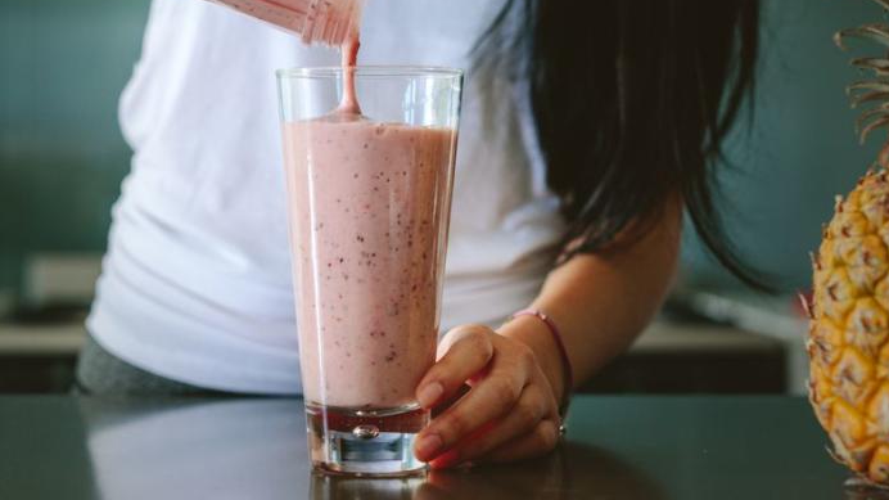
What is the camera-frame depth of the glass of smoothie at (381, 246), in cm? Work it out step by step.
Edges: (368, 66), (368, 477)
Physical size across the view ≈ 22.5 cm
Size in pixels = 477 - 66 = 411 px
Focal length ≈ 1440 px
Distance = focal length × physical size / size in pixels = 1440 × 22.5 / 411 = 78.8 cm
